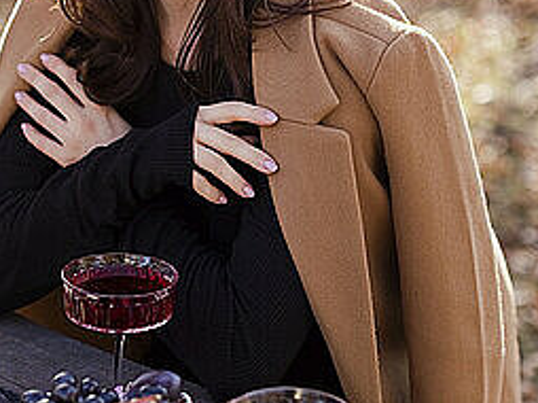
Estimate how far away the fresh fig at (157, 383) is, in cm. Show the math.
Edge pixels: (127, 383), (182, 386)
Actual size ≈ 5.7 cm
Size in the image = √((182 - 127)² + (386 - 383)²) = 55 px
Focal length ≈ 1540 px
Depth = focal length · actual size / size in the image = 1540 · 5.7 / 55 = 159.6 cm
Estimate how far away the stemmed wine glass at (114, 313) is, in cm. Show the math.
Edge pixels: (117, 253), (117, 384)
Actual size ≈ 16.3 cm
Size in the image = 384 - 253 = 131 px
Depth = focal length · actual size / size in the image = 1540 · 16.3 / 131 = 191.6 cm
